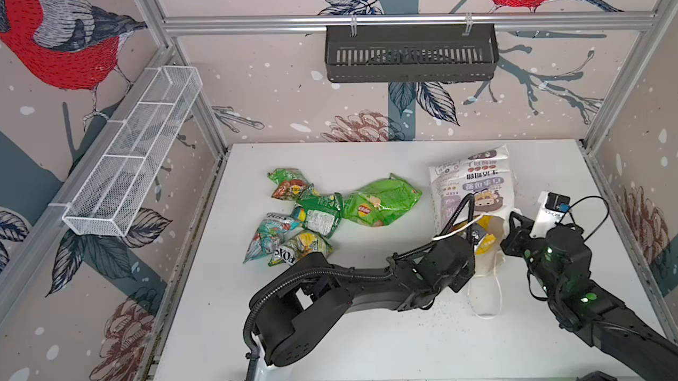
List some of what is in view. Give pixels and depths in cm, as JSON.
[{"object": "green red snack pack", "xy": [290, 183], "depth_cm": 105.6}, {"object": "colourful candy snack bag", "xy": [267, 236], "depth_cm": 94.9}, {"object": "aluminium frame crossbar", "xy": [559, 21], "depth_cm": 94.8}, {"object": "white wire mesh basket", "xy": [103, 207], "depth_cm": 70.0}]
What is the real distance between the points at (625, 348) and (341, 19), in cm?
86.5
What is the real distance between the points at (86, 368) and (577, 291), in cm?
90.2
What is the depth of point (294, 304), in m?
0.516
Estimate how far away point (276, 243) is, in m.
0.957
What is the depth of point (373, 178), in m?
1.139
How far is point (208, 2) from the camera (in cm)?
92.3
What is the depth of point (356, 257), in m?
0.971
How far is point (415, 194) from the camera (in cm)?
100.6
